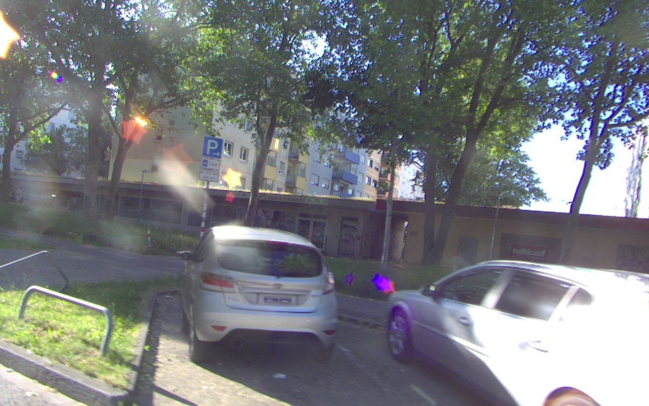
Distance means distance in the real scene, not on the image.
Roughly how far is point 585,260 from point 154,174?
34157mm

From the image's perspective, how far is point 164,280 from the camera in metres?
8.76

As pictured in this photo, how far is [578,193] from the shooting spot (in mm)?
16769

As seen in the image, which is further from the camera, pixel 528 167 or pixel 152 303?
pixel 528 167

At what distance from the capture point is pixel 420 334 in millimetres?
5432

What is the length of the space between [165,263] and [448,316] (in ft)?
31.0

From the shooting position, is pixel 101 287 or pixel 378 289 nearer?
pixel 101 287

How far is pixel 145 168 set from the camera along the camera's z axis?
42.8 meters

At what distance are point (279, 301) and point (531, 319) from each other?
229 cm

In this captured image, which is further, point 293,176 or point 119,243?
point 293,176

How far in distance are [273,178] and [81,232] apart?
102 feet

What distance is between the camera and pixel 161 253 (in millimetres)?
14619

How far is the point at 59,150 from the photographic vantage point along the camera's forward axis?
6447 cm

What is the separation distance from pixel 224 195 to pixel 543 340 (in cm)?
3142

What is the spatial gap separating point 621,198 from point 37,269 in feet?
232

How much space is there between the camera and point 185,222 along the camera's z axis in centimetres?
3760

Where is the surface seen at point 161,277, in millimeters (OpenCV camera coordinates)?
(-3372, 1475, 9319)

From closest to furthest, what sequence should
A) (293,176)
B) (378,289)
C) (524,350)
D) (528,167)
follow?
(524,350)
(378,289)
(293,176)
(528,167)

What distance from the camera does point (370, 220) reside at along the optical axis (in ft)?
105

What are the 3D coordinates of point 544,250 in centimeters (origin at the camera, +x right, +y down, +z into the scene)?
(1201, 255, 2661)

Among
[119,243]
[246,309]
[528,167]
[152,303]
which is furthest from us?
[528,167]

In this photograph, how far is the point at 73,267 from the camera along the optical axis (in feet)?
32.3

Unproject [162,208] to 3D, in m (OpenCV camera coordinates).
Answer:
(-16.33, 0.53, 46.03)
